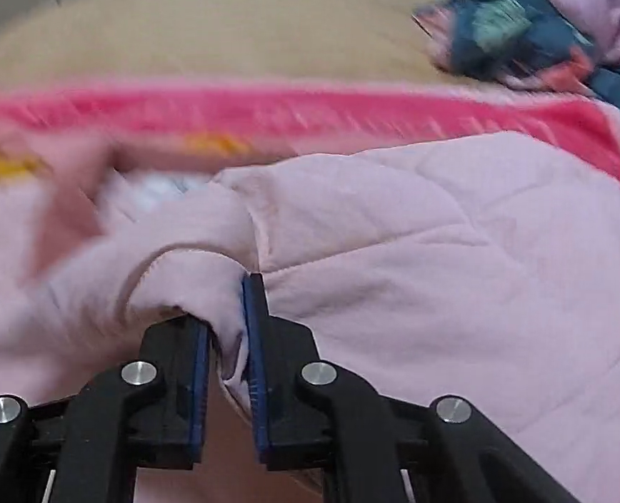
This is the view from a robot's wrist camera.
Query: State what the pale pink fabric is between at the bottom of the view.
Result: The pale pink fabric is pinched between the two black gripper jaws.
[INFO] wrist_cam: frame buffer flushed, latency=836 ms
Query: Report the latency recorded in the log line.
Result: 836 ms
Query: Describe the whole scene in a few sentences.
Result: A black two-jawed gripper with blue inner pads holds a fold of pale pink quilted fabric. Behind it lies a bright pink strip of cloth, with a tan surface beyond. A crumpled multicoloured cloth sits in the top right corner, and the left side of the picture is blurred.
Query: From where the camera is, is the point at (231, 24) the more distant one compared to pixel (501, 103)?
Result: yes
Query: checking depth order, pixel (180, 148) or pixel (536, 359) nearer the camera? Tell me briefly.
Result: Pixel (536, 359).
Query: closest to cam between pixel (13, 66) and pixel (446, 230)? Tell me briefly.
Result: It looks like pixel (446, 230) is nearer.
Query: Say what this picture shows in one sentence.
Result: It shows a black gripper grasping a fold of pale pink quilted fabric, with more colourful cloth behind it.
